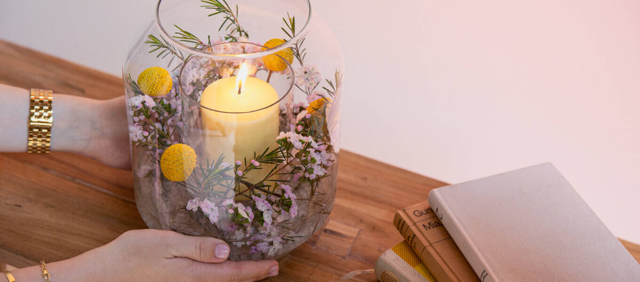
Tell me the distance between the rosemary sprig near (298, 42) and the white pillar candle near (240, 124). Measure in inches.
4.0 inches.

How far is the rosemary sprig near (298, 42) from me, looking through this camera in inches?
27.6 inches.

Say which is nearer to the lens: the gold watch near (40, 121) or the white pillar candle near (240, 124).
The white pillar candle.

